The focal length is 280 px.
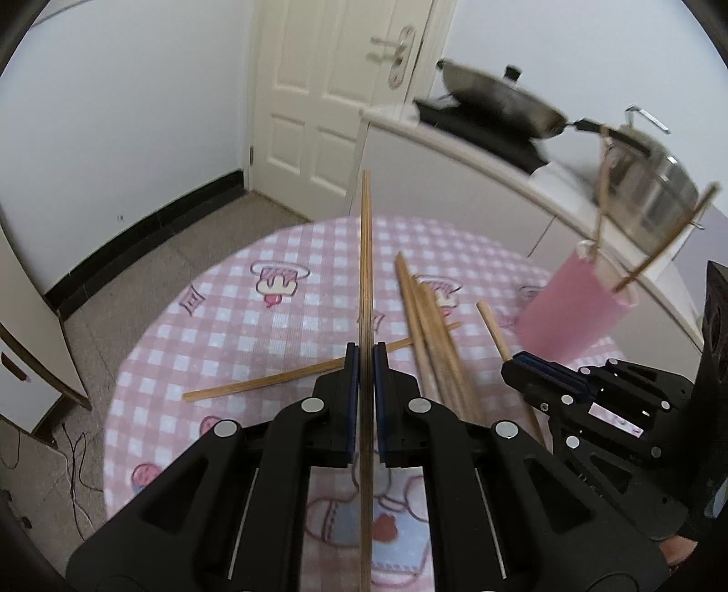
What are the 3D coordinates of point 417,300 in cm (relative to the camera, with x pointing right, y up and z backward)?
(4.5, -1.7, -24.8)

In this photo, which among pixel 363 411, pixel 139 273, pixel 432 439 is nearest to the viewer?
pixel 432 439

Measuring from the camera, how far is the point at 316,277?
252 millimetres

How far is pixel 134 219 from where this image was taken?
3.341 feet

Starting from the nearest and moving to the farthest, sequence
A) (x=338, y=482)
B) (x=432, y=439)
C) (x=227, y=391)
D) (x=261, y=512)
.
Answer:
(x=261, y=512)
(x=432, y=439)
(x=338, y=482)
(x=227, y=391)

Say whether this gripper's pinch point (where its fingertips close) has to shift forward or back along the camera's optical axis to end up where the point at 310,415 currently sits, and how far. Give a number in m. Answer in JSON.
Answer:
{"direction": "back", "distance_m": 0.056}

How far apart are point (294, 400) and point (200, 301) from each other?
115mm

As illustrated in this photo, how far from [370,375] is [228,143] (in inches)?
63.97

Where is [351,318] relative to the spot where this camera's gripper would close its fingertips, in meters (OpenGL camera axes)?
(-0.012, 0.004, -0.098)

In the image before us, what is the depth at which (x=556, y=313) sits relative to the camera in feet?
0.67

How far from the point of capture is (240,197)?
1.49m

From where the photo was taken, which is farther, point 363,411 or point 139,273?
point 139,273

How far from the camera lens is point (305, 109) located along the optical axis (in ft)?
3.48

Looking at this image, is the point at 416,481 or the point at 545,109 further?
the point at 545,109

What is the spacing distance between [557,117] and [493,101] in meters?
0.14

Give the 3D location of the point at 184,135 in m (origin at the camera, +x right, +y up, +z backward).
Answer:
(-0.891, 0.714, -1.026)

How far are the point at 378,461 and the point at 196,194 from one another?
158.9cm

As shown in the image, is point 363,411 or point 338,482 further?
point 338,482

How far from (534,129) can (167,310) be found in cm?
66.2

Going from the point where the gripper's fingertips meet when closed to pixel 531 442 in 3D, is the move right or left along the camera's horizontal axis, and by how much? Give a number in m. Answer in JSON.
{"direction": "right", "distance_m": 0.044}

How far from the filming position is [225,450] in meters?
0.06

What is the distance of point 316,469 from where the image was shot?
14.3 centimetres

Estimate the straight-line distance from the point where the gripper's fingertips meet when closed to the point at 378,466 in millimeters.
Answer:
87

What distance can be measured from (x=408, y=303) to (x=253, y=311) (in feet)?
0.43

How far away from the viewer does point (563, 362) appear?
21.3 cm

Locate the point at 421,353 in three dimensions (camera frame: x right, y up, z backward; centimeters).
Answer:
(4.4, -5.7, -21.5)

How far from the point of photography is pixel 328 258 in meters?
0.27
